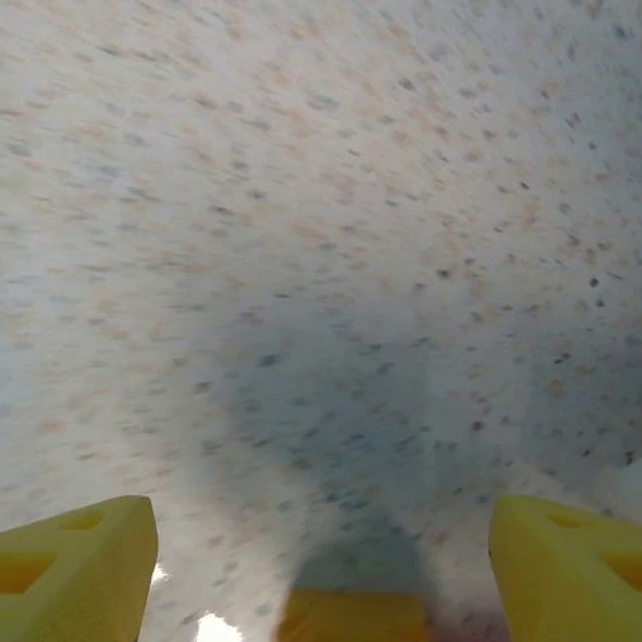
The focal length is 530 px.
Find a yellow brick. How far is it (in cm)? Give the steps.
Location: (352, 617)
Edges: (284, 615), (428, 615)
Span in the image = 428 - 284 = 144 px
Real span ≈ 3.4 cm
Distance from the camera = focal length · real span / span in the image = 530 · 3.4 / 144 = 12.5 cm
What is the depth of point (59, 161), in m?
0.147
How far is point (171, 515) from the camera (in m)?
0.133
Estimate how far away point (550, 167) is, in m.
0.133
